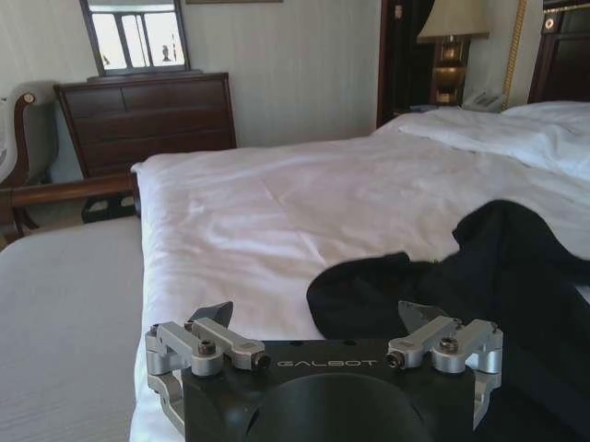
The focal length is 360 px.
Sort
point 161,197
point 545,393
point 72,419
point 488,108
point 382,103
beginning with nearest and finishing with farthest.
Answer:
point 545,393, point 72,419, point 161,197, point 488,108, point 382,103

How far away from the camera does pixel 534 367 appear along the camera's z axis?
35.9cm

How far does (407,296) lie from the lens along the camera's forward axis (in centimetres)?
49.3

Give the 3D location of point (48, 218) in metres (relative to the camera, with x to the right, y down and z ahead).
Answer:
(-1.761, -0.056, 2.563)

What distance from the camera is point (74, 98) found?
2425 mm

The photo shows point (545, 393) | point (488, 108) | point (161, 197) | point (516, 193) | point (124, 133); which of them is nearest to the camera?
point (545, 393)

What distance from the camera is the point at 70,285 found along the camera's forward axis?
3.055 ft

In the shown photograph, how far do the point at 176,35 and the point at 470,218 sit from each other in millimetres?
2952

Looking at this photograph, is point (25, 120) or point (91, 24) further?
point (91, 24)

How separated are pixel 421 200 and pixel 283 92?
9.032ft

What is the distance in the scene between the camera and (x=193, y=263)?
0.681 metres

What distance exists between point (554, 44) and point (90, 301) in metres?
2.391

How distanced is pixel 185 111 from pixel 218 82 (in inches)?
12.99

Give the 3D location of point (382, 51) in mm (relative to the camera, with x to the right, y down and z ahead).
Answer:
(803, -1642, 3374)

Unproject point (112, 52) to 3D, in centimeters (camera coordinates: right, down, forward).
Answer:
(-139.9, -132.8, 275.0)

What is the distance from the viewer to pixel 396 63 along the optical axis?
338.9 centimetres

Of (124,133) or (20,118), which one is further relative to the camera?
(124,133)

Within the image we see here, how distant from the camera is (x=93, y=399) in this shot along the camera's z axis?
0.612 meters

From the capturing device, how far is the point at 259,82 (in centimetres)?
323.1

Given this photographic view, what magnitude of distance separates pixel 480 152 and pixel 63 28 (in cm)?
295.4

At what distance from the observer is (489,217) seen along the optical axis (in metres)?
0.624

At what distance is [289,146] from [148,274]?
893 millimetres

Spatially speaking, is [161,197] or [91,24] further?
[91,24]
